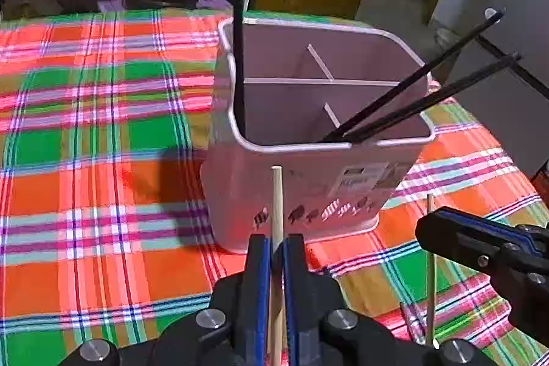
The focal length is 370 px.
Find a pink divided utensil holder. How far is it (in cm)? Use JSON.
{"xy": [321, 75], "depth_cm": 26.3}
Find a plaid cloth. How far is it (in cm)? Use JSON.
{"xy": [31, 217], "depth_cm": 24.0}
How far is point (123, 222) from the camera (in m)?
0.264
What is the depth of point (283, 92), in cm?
23.8
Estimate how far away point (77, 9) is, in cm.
134.8
